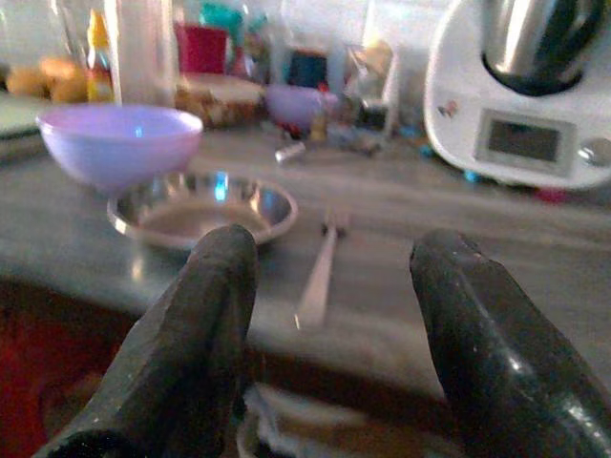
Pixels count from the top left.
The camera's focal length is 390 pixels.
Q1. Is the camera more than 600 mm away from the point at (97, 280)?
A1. no

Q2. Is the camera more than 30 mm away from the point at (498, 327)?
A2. yes

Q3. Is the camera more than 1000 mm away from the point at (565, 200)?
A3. no

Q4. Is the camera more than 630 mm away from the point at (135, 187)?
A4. no

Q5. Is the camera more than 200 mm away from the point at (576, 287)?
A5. yes

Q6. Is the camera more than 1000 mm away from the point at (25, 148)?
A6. no

